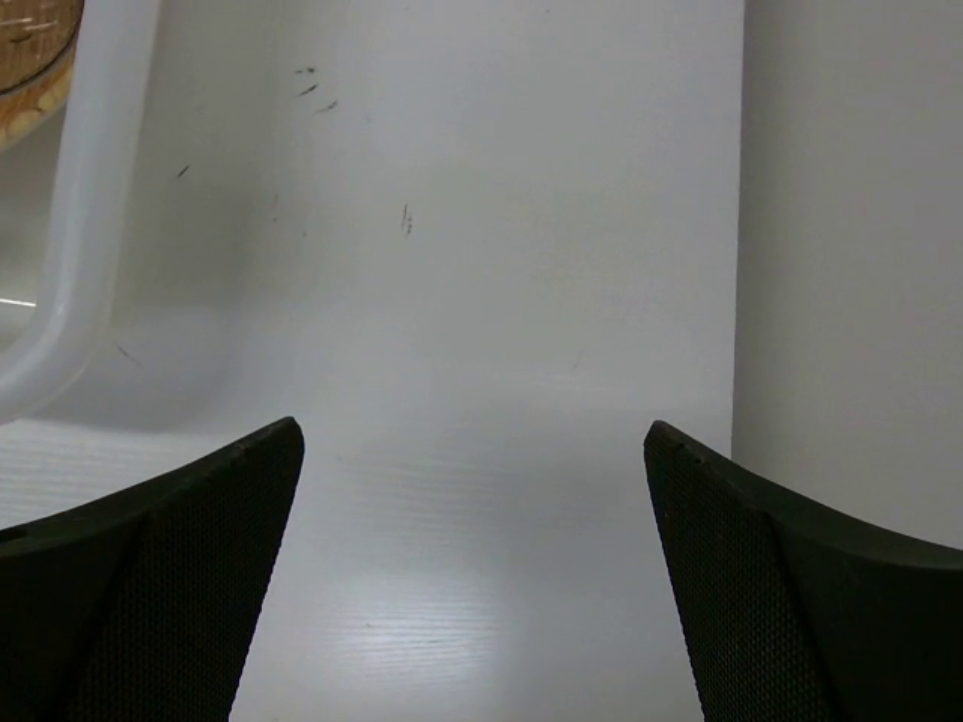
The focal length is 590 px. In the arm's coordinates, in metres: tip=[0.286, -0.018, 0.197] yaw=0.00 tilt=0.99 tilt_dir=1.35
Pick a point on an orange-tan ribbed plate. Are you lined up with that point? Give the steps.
Orange-tan ribbed plate: at (38, 29)
Going straight down, the gripper lands at: (383, 417)
Error right in the picture ≈ -0.159 m
Error up in the picture ≈ 0.174 m
Picture right, in the arm's axes = (cos(yaw), sin(yaw)) = (cos(0.00), sin(0.00)) = (1.000, 0.000)
Picture up, in the arm's axes = (-sin(yaw), cos(yaw)) = (0.000, 1.000)
Move = error right × picture right + error up × picture up = -0.159 × (1.000, 0.000) + 0.174 × (0.000, 1.000) = (-0.159, 0.174) m
Goal = tip + move = (0.286, -0.018) + (-0.159, 0.174) = (0.127, 0.156) m
Distance to move = √((-0.159)² + 0.174²) = 0.236 m
Lined up (within 0.02 m)? 0.236 ≥ 0.02, so no
